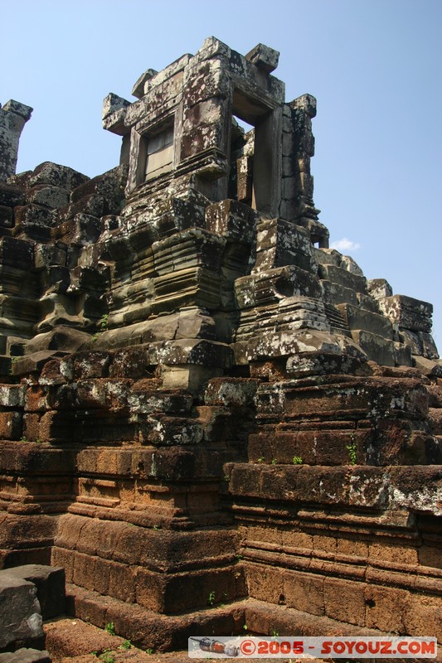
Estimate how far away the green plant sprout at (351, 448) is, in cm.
503.9
